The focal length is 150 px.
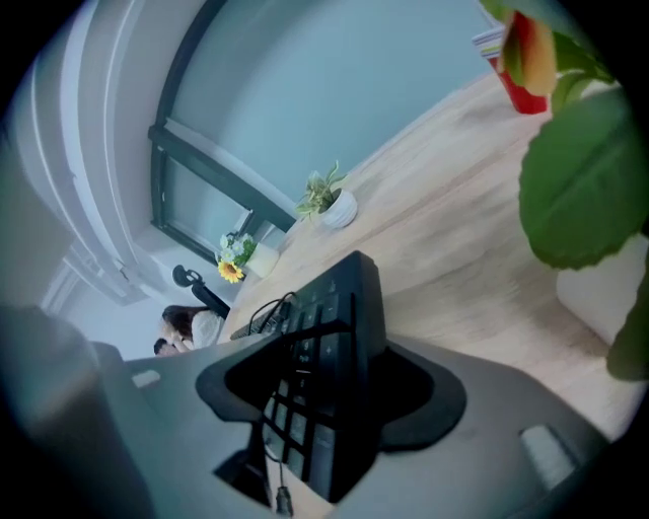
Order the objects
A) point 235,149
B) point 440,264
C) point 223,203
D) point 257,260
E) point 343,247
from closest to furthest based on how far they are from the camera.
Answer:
point 440,264 < point 343,247 < point 257,260 < point 235,149 < point 223,203

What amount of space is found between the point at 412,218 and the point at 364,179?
0.188 metres

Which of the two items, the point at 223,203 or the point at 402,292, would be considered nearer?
the point at 402,292

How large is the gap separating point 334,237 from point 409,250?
143 mm

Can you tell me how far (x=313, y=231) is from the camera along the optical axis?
0.349 meters

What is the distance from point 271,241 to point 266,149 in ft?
2.158

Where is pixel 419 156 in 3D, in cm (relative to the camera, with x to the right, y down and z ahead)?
(14.2, -15.1, 17.9)

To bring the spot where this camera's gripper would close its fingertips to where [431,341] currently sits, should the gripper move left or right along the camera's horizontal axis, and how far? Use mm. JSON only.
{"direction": "right", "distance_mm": 73}

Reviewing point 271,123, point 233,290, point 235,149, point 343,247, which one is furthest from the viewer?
point 233,290

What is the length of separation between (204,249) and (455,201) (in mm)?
1685

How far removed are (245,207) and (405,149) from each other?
873 millimetres

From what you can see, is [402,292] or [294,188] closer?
[402,292]

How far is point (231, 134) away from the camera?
1.952ft

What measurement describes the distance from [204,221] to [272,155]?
83.4 cm

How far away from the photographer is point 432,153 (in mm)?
159

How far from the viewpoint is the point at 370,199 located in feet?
0.746

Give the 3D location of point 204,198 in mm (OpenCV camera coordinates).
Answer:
(-852, -431, 885)

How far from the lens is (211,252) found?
1274 mm

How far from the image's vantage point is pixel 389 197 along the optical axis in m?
0.189

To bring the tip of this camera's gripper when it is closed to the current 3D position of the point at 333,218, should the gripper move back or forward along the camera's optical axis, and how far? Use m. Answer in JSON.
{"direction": "forward", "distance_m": 0.115}

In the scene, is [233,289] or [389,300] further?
[233,289]

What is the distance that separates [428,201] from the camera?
0.436 ft

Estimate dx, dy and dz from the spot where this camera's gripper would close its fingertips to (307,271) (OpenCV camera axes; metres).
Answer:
(-0.021, -0.031, 0.157)

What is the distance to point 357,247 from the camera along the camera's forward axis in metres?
0.189

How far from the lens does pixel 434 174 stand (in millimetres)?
141

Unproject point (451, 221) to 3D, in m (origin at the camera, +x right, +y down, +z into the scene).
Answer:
(0.106, -0.031, 0.103)

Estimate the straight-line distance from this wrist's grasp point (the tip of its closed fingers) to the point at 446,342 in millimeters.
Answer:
88
